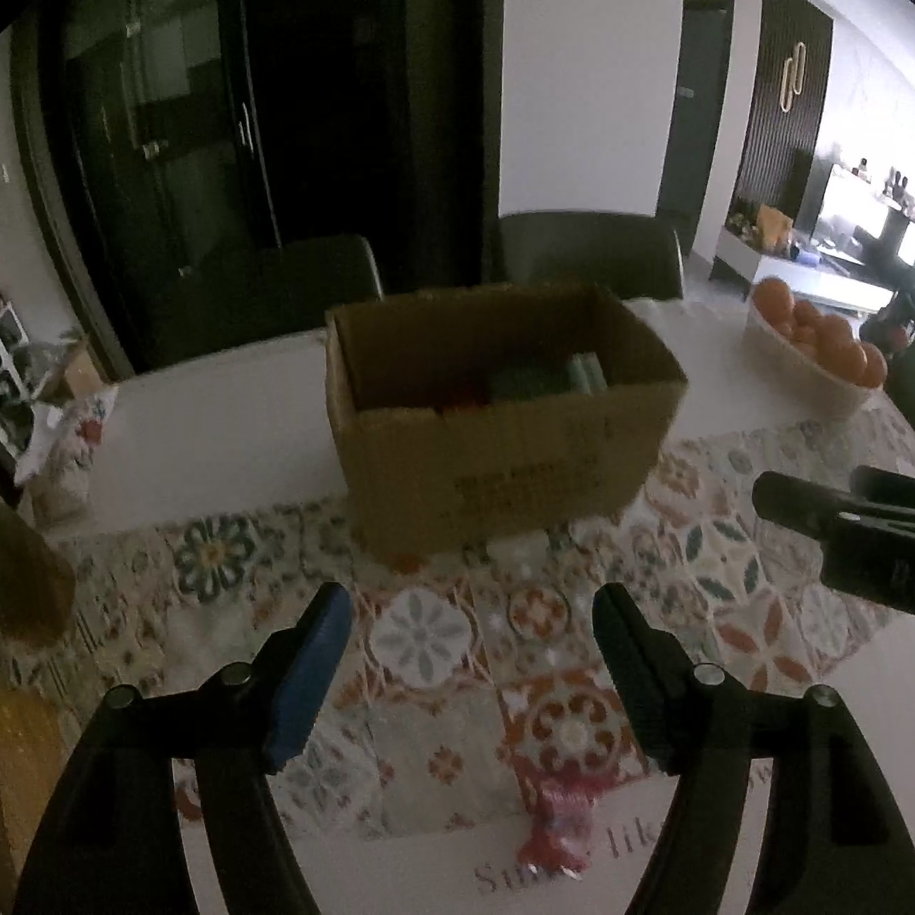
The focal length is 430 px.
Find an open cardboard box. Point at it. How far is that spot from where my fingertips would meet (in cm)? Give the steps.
Where the fingertips would meet: at (471, 591), depth ≈ 13.1 cm
Open cardboard box: at (505, 416), depth ≈ 24.5 cm
Ahead = object depth - fingertip depth = 24.5 - 13.1 = 11.4 cm
Right of the fingertips ≈ 1.9 cm
Down from the fingertips ≈ -7.0 cm
Total distance = √(ahead² + right² + down²) = √(11.4² + 1.9² + (-7.0)²) = 13.5 cm
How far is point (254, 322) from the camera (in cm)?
54.5
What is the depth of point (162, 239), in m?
1.056
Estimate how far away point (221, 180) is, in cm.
97.9
